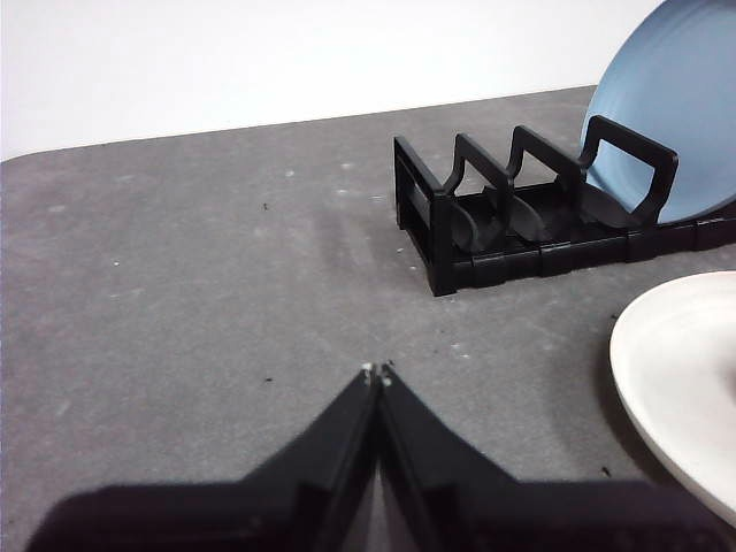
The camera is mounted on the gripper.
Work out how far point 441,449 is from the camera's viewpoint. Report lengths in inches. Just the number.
3.4
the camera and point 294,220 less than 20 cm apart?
nope
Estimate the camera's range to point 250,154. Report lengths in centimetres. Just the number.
63.4
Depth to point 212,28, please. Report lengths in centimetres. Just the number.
66.5
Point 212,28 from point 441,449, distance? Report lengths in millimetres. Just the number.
708
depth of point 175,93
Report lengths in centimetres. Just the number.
69.8
